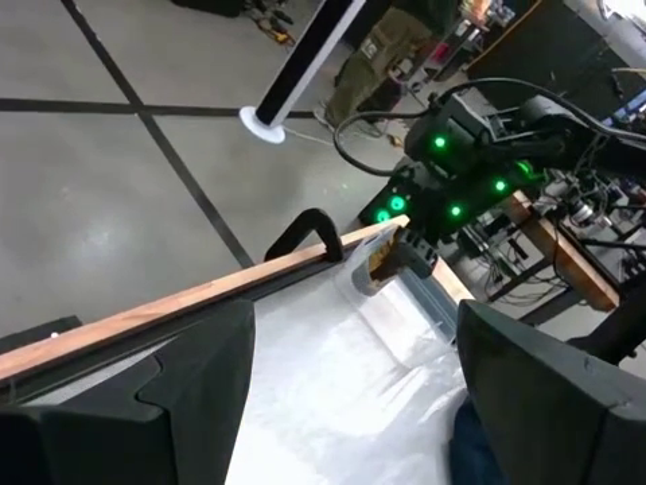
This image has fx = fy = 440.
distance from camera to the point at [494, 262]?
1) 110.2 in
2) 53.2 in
1
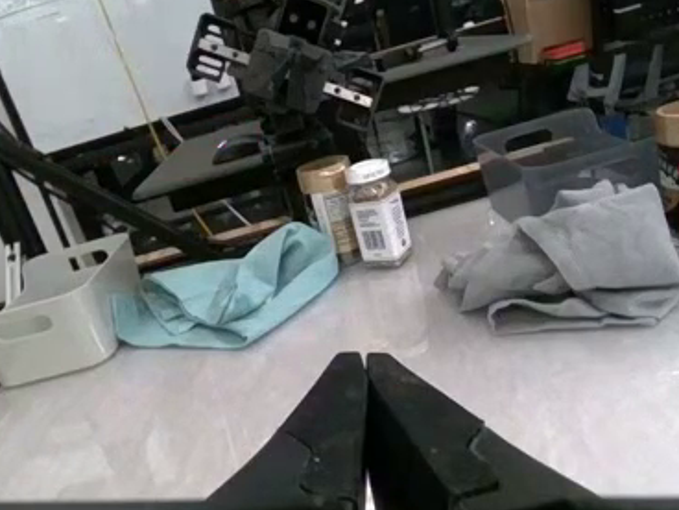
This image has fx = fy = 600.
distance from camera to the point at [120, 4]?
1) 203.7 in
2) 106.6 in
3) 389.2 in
2
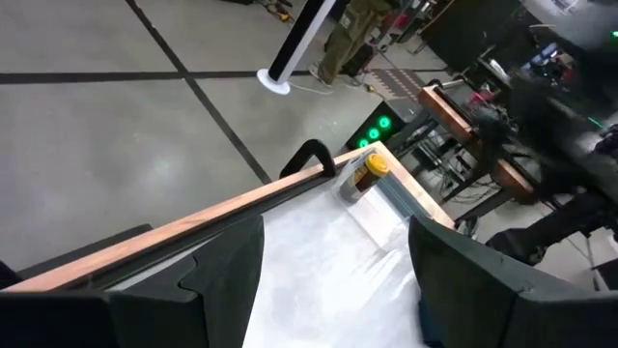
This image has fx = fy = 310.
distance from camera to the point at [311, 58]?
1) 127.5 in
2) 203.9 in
1
